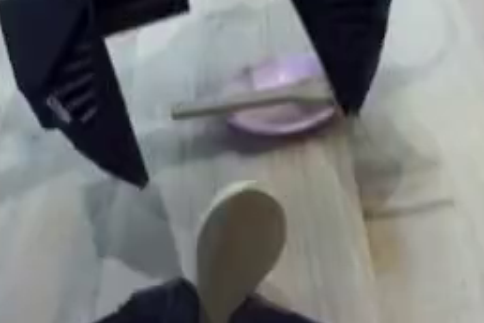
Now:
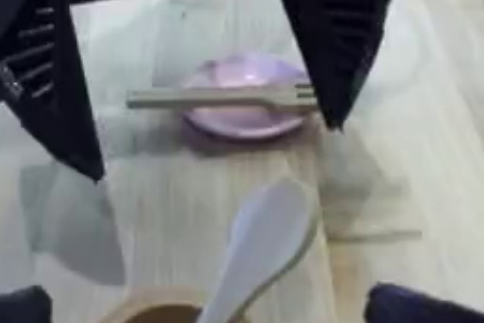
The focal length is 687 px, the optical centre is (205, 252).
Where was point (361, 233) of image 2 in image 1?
[395, 208]
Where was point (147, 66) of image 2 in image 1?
[189, 80]
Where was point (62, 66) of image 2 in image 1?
[103, 92]
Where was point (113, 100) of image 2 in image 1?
[160, 115]
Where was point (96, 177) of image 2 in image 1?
[142, 185]
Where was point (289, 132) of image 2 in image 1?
[323, 123]
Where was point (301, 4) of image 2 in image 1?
[311, 6]
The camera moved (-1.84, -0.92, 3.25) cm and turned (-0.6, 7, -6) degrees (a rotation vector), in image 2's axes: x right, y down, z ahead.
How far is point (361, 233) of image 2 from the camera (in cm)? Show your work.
Same point in image 1: (395, 208)
Lens distortion: small
With the camera's turn undone = (395, 208) rotated by (0.6, -7, 6) degrees = (311, 217)
Shift in x = 311 - 361 = -50 px
Pixels from centre = 311 - 205 = 106 px
Depth = (focal length * move right - pixels from centre * move ahead) / shift = (687 * (-1.84) - 106 * 3.25) / (-50) = (-1264.08 - 344.5) / (-50) = -1608.58 / (-50) = 32.2 cm
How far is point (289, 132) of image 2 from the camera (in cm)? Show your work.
Same point in image 1: (323, 123)
Lens distortion: small
With the camera's turn undone = (323, 123) rotated by (0.6, -7, 6) degrees = (251, 126)
Shift in x = 251 - 289 = -38 px
Pixels from centre = 251 - 205 = 46 px
Depth = (focal length * move right - pixels from centre * move ahead) / shift = (687 * (-1.84) - 46 * 3.25) / (-38) = (-1264.08 - 149.5) / (-38) = -1413.58 / (-38) = 37.2 cm
